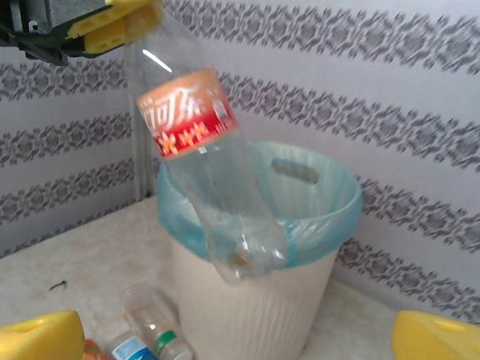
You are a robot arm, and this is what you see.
The lateral and vertical move bringing the gripper in line with the bin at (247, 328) is 0.5 inches right and 10.4 inches down.
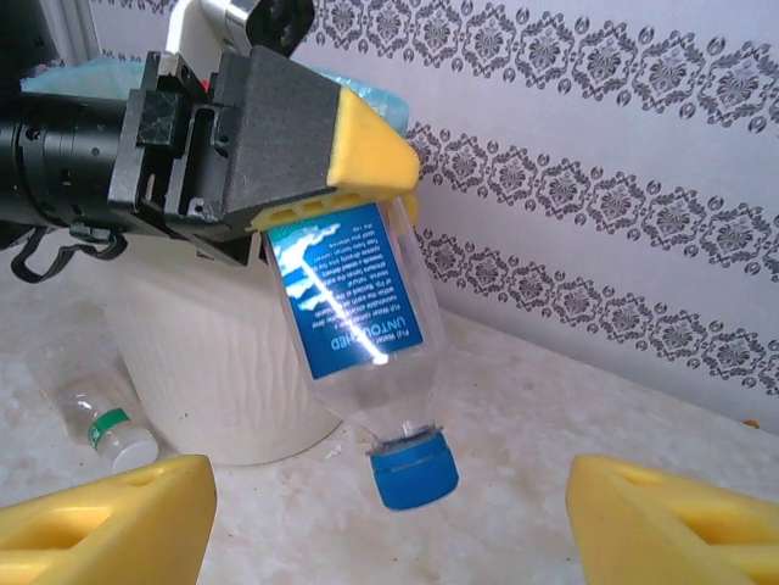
The lateral and vertical move bringing the gripper in line with the bottle at (356, 287) is 0.5 inches left and 0.1 inches up.
